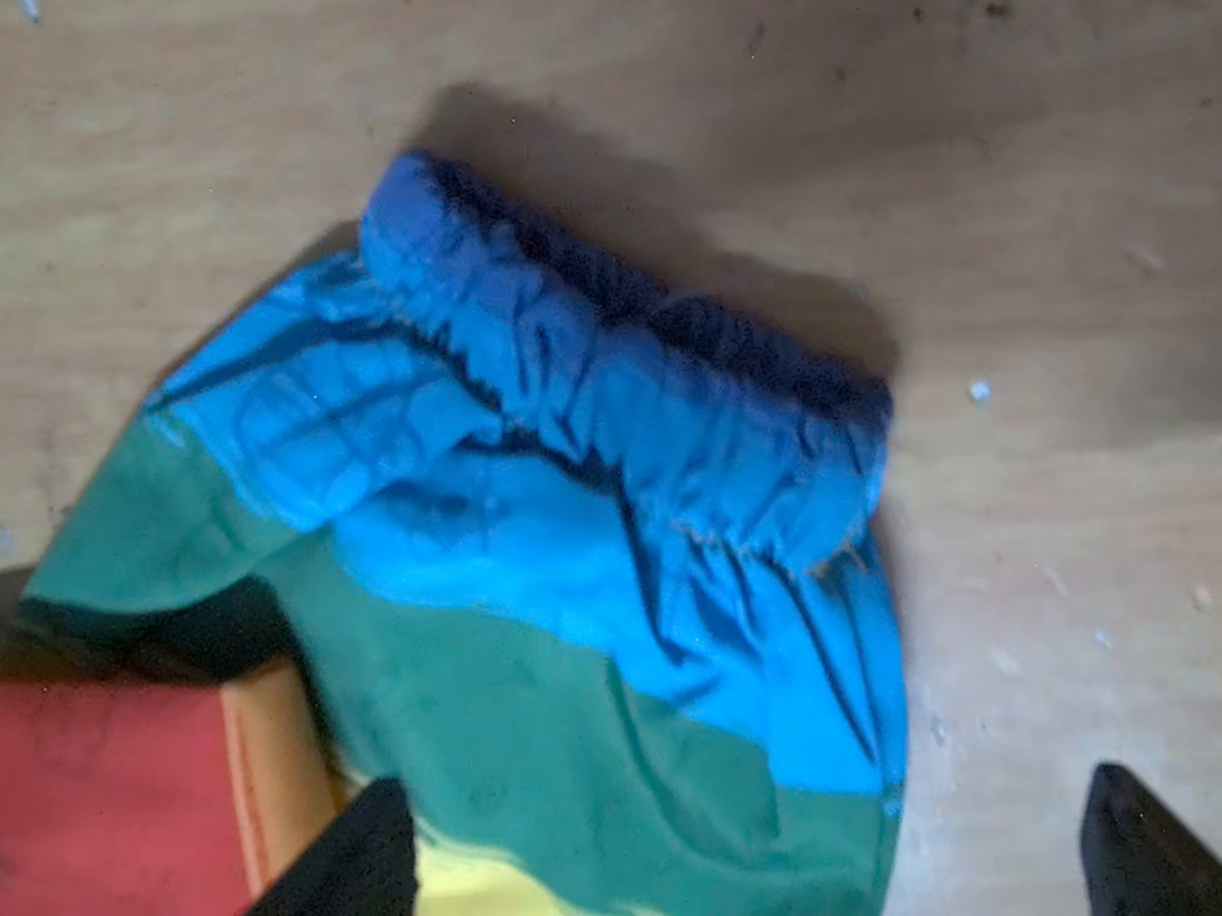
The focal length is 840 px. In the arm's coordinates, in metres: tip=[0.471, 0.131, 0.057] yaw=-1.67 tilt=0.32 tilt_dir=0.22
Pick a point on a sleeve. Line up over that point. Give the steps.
Sleeve: at (593, 715)
Going straight down, the gripper lands at: (746, 667)
Offset right in the picture ≈ -0.026 m
Offset up in the picture ≈ -0.013 m
Picture right, in the arm's axes = (cos(yaw), sin(yaw)) = (cos(-1.67), sin(-1.67)) = (-0.099, -0.995)
Picture up, in the arm's axes = (-sin(yaw), cos(yaw)) = (0.995, -0.099)
Move = offset right · picture right + offset up · picture up = -0.026 · (-0.099, -0.995) + (-0.013) · (0.995, -0.099) = (-0.010, 0.027) m
New position = tip + move = (0.471, 0.131) + (-0.010, 0.027) = (0.461, 0.158) m
Distance to move = √((-0.010)² + 0.027²) = 0.029 m
Already lined up (within 0.02 m)? 0.029 ≥ 0.02, so no
